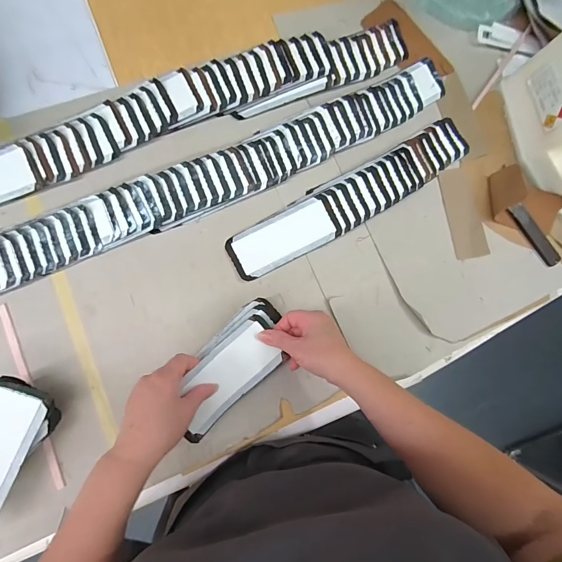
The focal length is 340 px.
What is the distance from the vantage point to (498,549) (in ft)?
0.696

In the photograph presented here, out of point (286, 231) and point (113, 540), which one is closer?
point (113, 540)

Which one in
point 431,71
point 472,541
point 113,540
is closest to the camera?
point 472,541

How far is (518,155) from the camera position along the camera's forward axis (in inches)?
22.27

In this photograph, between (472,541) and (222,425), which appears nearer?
(472,541)

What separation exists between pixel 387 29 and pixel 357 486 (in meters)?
0.651

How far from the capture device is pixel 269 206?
0.505 meters

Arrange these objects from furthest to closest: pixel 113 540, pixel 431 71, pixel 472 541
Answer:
1. pixel 431 71
2. pixel 113 540
3. pixel 472 541

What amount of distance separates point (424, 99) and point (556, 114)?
0.186 m

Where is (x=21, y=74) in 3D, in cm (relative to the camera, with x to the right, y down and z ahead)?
(-37.8, -30.1, 49.3)

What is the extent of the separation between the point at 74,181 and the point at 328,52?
0.424 metres

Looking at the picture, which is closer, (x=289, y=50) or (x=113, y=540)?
(x=113, y=540)

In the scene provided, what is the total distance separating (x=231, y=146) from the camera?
0.495 m

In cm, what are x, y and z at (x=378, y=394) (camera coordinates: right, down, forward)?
(10.4, 12.1, 36.1)

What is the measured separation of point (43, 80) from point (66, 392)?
0.450 metres

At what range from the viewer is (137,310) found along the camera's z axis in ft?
1.523

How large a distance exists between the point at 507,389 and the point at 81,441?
1.644 metres

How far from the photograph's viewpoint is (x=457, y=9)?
553mm

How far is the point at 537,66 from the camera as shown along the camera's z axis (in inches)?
20.19

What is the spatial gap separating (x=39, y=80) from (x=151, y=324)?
0.395 meters

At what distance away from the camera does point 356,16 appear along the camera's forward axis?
55.8 cm

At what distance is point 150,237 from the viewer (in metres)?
0.480

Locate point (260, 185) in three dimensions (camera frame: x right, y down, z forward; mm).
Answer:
(-30, -140, 498)
